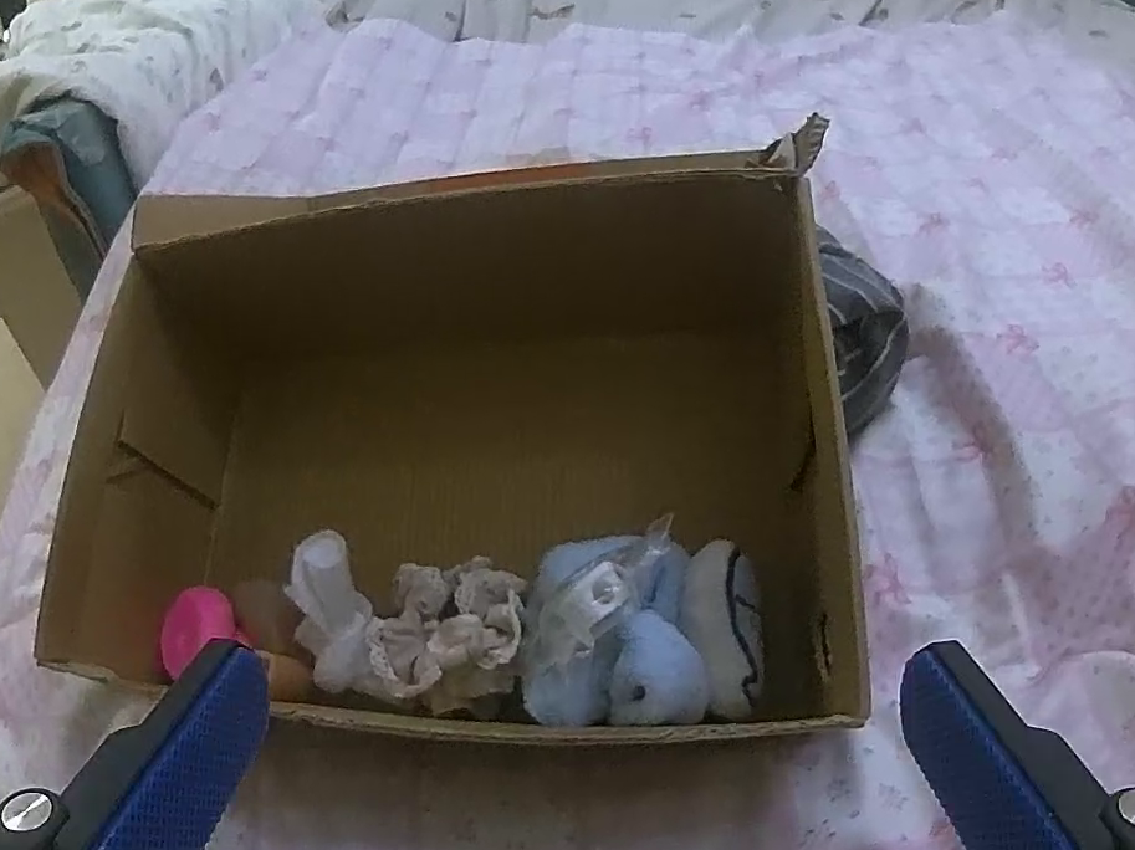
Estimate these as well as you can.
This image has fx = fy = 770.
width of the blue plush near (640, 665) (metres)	0.030
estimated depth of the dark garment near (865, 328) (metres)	0.344
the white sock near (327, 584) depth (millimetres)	270
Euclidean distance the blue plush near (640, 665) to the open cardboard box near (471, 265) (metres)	0.169
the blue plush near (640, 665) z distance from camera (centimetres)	23.0
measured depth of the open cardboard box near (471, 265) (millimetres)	300
